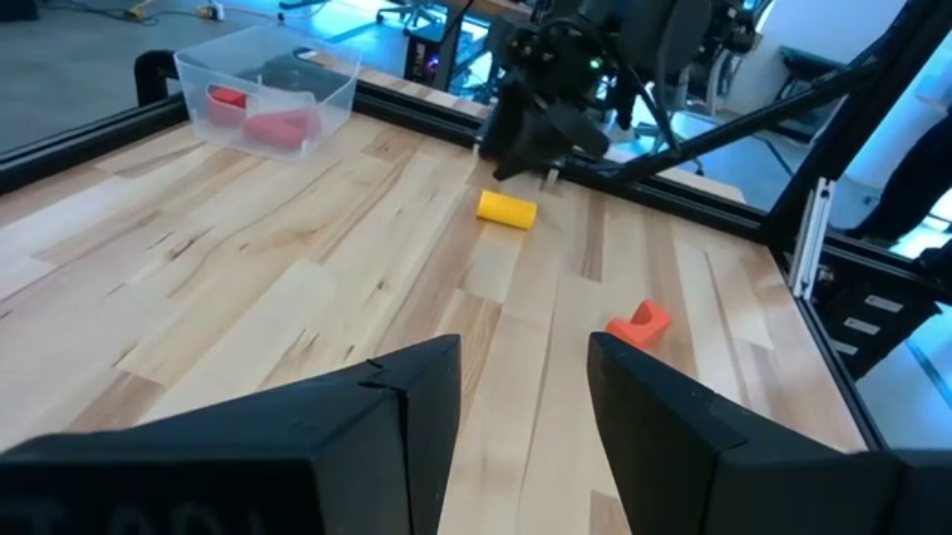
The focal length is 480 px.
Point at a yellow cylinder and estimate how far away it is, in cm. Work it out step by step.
Location: (507, 210)
Edge pixels: (479, 203), (535, 217)
Span in pixels = √((535 - 479)² + (217 - 203)²) = 58 px
Actual span ≈ 6.2 cm
Depth = focal length · actual span / span in pixels = 480 · 6.2 / 58 = 51.3 cm
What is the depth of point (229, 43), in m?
0.56
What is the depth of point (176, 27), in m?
3.01
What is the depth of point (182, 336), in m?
0.32
